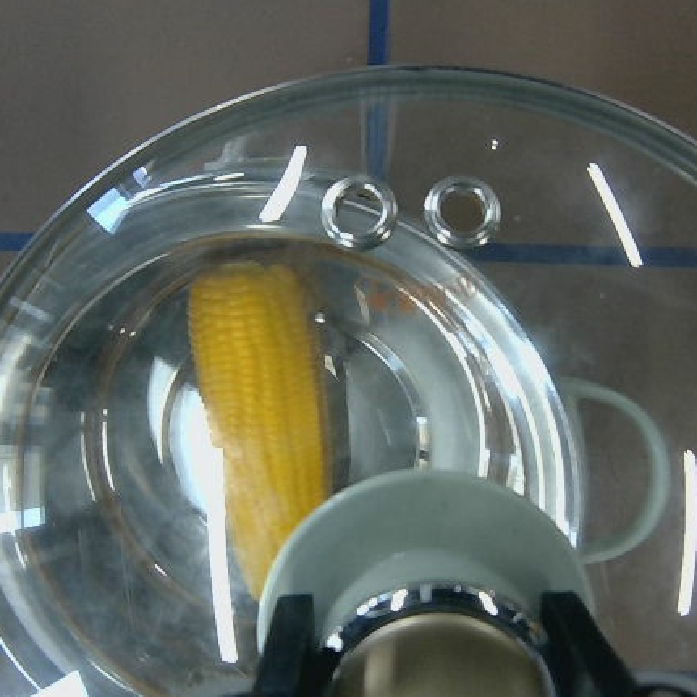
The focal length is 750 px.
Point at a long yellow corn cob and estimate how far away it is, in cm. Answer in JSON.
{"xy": [254, 345], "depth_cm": 25.5}
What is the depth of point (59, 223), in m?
0.177
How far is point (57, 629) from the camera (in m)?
0.209
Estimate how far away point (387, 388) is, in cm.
29.2
